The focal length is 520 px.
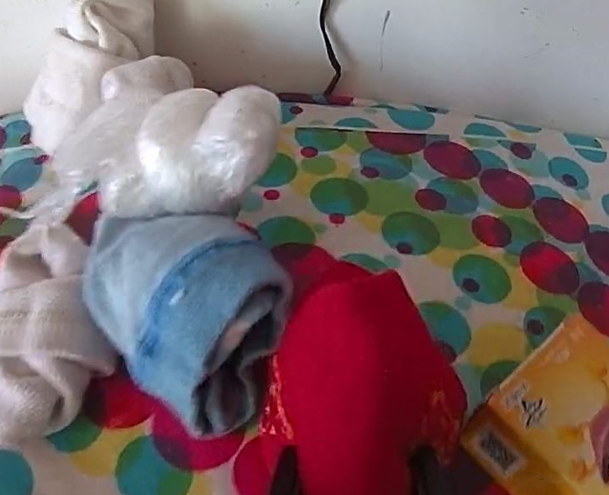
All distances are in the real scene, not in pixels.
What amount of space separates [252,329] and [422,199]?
0.121 m

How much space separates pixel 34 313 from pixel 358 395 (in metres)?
0.101

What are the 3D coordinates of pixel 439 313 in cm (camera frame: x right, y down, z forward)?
(5.0, 2.4, 18.7)

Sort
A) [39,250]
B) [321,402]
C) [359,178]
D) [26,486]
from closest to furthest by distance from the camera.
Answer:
[321,402] < [26,486] < [39,250] < [359,178]

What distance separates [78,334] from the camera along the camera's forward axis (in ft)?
0.467

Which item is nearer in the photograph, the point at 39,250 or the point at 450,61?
the point at 39,250

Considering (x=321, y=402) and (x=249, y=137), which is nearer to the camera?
(x=321, y=402)

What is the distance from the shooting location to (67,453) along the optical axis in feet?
0.476

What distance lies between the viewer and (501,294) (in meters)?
0.194

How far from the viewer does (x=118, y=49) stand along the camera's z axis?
0.668 ft

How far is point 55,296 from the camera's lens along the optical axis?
0.143m

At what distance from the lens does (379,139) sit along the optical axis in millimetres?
253

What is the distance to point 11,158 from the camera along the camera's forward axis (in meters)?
0.240

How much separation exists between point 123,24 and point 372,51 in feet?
0.407

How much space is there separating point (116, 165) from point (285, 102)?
140mm

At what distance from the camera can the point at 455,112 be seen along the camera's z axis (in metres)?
0.280

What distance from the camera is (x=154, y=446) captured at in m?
0.149

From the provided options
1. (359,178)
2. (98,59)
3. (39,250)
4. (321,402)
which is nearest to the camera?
(321,402)

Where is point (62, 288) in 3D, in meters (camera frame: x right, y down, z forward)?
(-0.074, 0.010, 0.145)

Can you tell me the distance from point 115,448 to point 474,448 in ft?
0.374

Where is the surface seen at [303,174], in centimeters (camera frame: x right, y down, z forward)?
(-0.1, -3.3, 23.3)

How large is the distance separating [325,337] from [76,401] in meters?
0.085
